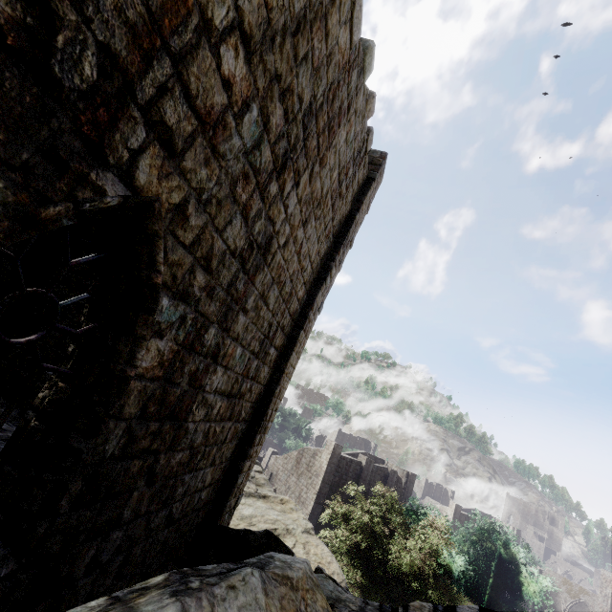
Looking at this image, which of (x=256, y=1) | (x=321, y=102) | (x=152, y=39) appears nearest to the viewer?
(x=152, y=39)

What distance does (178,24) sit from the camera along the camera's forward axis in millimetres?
2285

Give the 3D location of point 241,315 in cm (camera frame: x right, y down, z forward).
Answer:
(-110, 16, 523)

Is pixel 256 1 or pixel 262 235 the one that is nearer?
pixel 256 1

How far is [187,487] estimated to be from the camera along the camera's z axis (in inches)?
220

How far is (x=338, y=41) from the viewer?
4836 mm

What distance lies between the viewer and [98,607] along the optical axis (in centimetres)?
134

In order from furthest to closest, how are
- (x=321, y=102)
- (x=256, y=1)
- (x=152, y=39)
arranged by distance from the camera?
1. (x=321, y=102)
2. (x=256, y=1)
3. (x=152, y=39)

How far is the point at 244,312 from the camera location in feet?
17.4

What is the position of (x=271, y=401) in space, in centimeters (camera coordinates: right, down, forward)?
(-93, 253, 812)

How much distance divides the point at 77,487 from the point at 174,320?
1.88m

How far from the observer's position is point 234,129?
11.0 ft

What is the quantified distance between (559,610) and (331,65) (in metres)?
79.9

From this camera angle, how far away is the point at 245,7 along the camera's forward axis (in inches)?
111

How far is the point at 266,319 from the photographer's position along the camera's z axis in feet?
21.2

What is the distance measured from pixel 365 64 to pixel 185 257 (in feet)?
19.4

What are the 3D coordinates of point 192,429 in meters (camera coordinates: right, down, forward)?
(-1.85, 2.02, 5.00)

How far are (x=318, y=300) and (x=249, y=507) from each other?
728 cm

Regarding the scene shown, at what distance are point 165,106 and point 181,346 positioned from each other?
2602 mm

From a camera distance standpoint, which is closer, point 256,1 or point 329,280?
point 256,1

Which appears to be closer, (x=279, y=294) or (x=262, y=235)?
(x=262, y=235)

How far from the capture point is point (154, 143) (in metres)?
2.48

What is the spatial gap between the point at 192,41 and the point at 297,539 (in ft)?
38.5
